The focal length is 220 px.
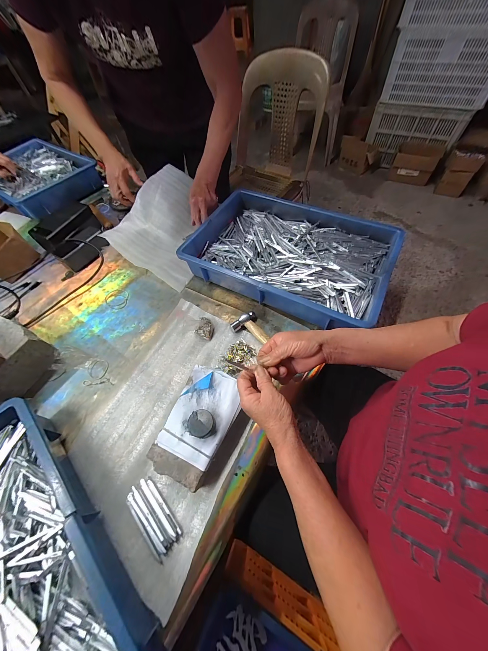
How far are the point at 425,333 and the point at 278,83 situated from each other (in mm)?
1043

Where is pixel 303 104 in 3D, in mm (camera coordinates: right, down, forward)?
(359, -1338, 1363)

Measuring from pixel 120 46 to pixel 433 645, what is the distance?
3.146 feet

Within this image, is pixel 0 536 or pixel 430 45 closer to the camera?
pixel 0 536

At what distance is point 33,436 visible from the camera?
0.32 metres

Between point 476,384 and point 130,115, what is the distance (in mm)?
995

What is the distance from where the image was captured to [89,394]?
1.395 ft

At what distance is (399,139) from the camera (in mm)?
1350

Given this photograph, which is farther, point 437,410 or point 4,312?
point 4,312

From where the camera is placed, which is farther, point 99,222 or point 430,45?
point 430,45

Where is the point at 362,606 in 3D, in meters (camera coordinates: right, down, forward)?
(0.104, 0.247, 0.198)

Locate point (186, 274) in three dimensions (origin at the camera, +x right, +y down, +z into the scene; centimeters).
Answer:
(-14.2, -12.6, 56.0)

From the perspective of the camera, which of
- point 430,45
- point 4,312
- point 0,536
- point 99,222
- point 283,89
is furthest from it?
point 430,45

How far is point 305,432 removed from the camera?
2.749 ft

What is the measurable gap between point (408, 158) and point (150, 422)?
1.86m

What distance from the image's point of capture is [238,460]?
0.36 metres

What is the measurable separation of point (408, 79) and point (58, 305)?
188.4cm

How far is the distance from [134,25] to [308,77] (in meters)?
0.60

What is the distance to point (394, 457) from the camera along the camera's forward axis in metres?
0.23

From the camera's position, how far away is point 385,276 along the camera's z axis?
424 millimetres

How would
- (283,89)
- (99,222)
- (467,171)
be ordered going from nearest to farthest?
(99,222)
(283,89)
(467,171)

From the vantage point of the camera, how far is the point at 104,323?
50.7 cm

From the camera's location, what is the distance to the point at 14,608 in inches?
9.76
